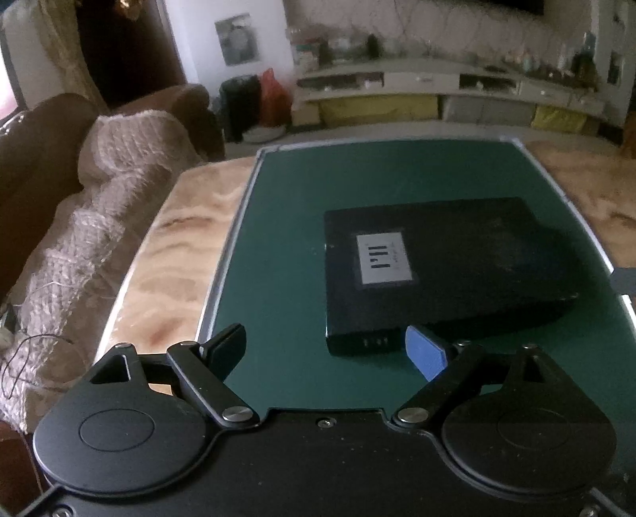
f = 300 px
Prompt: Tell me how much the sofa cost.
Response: The photo can't show what the sofa cost.

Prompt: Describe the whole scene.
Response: A black box with a pale label lies on a dark green board with a light border, on top of a marbled brown surface. To the left is a brown sofa partly covered by a pale textured cloth, and a long low white cabinet stands along the back wall. Black gripper parts fill the bottom of the view.

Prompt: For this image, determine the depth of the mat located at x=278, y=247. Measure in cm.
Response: Approximately 38.0 cm.

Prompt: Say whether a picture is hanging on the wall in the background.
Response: Yes, there is one.

